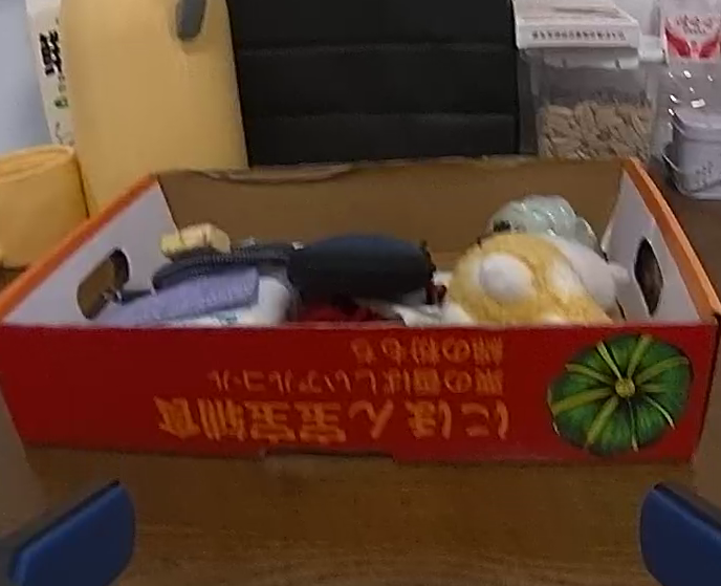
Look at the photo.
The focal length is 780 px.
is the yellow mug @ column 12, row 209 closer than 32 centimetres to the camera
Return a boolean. false
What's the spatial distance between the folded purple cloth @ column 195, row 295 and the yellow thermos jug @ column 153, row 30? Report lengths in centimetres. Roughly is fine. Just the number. 25
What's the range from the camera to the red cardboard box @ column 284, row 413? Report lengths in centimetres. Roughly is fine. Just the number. 33
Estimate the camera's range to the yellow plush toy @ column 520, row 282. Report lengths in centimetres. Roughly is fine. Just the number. 33
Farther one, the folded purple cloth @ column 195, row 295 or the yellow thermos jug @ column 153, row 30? yellow thermos jug
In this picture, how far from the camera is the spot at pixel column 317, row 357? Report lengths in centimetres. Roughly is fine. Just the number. 31
